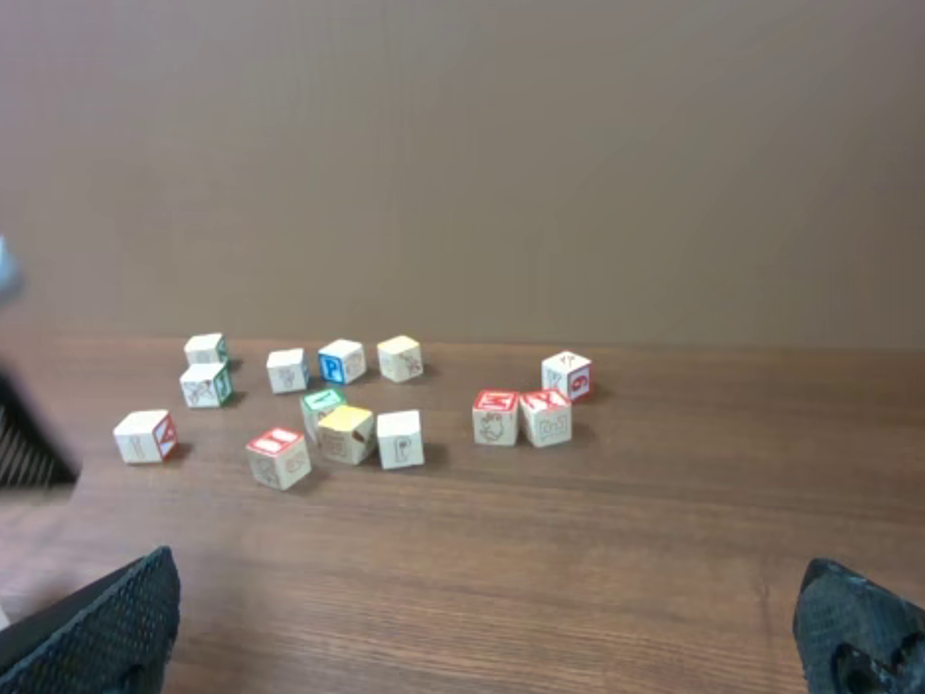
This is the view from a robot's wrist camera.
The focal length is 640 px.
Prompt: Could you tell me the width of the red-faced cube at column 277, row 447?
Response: 4.0 cm

